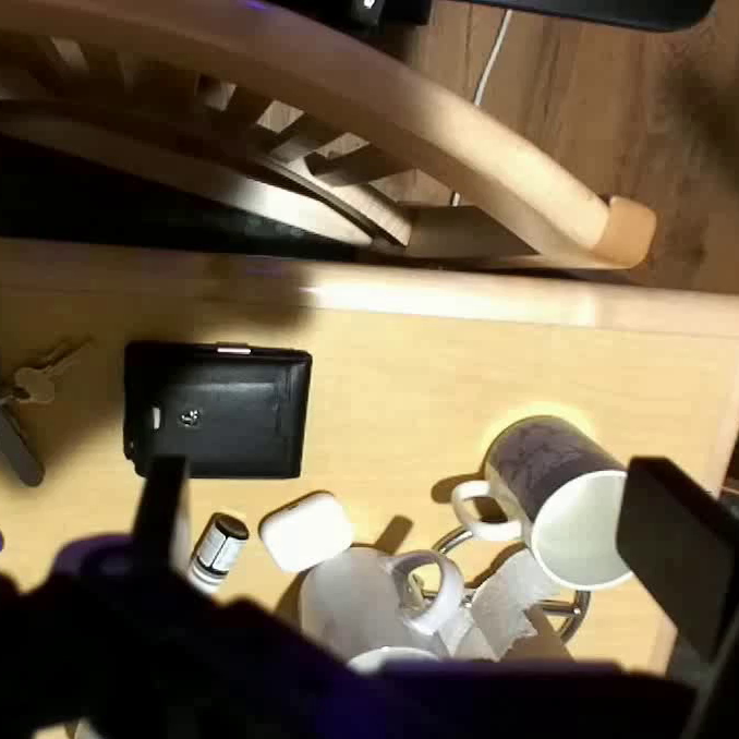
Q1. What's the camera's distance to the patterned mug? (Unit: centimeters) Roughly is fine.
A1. 47

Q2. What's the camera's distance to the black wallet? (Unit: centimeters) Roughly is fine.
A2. 50

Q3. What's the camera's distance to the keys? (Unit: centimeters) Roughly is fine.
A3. 51

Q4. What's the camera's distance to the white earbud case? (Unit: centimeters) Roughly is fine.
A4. 54

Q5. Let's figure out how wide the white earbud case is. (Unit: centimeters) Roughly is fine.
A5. 6

